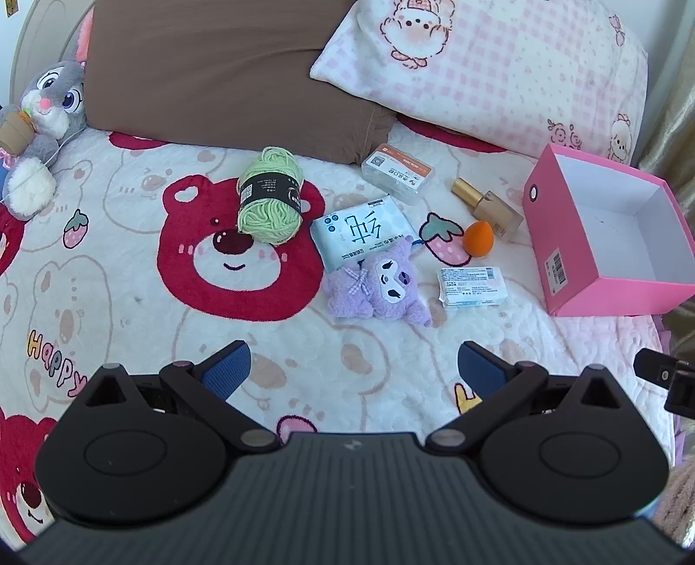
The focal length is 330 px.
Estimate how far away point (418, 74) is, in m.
0.384
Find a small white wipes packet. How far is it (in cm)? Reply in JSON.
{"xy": [461, 285], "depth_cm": 35.6}
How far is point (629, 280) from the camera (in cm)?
26.1
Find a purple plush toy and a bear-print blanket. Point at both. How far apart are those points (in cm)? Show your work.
Purple plush toy: pixel (382, 289), depth ≈ 33.8 cm
Bear-print blanket: pixel (136, 269), depth ≈ 37.1 cm
Gap in the image plane ≈ 32.4 cm
Depth gap = 37.1 - 33.8 = 3.3 cm
Total distance = √(gap in the image plane² + depth gap²) = √(32.4² + 3.3²) = 32.6 cm
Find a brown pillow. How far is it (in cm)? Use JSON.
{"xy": [218, 73], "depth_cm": 40.8}
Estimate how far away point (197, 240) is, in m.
0.395
